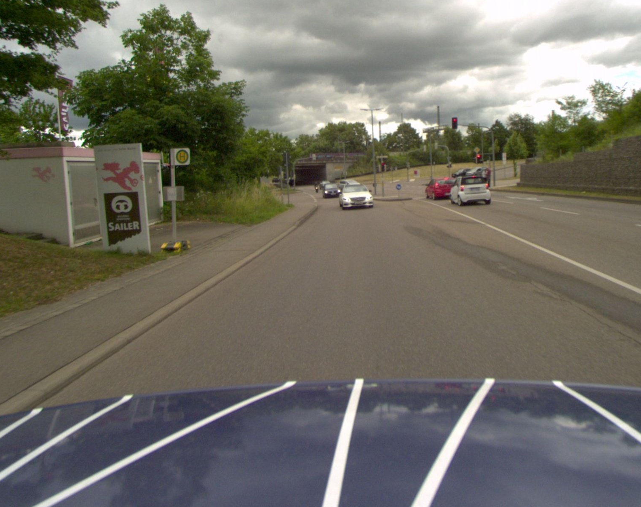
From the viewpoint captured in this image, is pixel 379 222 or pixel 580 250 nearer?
pixel 580 250

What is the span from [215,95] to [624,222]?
54.2 feet

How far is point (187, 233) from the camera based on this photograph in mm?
13516

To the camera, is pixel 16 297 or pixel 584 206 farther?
pixel 584 206

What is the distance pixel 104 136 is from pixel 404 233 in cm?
1233

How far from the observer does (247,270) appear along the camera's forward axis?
27.4 feet

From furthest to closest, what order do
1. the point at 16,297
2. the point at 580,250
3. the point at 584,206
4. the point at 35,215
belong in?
the point at 584,206
the point at 35,215
the point at 580,250
the point at 16,297

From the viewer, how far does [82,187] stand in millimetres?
11288

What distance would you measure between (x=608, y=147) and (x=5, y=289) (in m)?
27.7

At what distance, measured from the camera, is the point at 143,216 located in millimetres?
8697

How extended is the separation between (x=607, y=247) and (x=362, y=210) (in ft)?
48.7

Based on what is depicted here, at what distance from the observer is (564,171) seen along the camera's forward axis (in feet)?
74.7

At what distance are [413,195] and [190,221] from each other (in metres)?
22.4

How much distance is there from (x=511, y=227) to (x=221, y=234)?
9583 millimetres

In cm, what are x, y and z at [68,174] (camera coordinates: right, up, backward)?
(-659, 217, -1079)

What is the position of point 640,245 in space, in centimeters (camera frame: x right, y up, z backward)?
(711, 16, -796)

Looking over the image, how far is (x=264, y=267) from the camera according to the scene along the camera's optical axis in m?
8.50

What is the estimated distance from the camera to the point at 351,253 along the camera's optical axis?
926cm

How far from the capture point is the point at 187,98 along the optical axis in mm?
15577

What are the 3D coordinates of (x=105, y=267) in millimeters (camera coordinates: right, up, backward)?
(-4163, -190, -8264)

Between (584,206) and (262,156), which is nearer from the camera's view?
(584,206)

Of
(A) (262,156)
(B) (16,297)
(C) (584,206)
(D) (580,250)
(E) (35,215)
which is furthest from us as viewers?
(A) (262,156)

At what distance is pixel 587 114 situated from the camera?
24962mm
